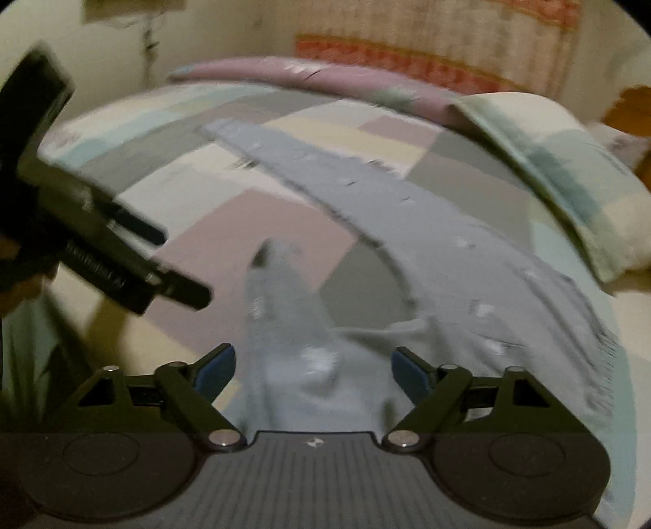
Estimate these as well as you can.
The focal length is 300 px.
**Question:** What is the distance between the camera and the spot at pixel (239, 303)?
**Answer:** 10.0 inches

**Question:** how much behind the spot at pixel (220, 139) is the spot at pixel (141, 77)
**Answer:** 36.3 inches

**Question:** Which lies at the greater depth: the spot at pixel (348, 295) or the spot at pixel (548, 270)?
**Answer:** the spot at pixel (548, 270)

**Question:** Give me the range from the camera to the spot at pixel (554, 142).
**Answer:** 17.4 inches

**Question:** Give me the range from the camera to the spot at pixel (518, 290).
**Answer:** 11.7 inches

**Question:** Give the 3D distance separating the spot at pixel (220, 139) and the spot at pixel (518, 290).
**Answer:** 21.3 inches

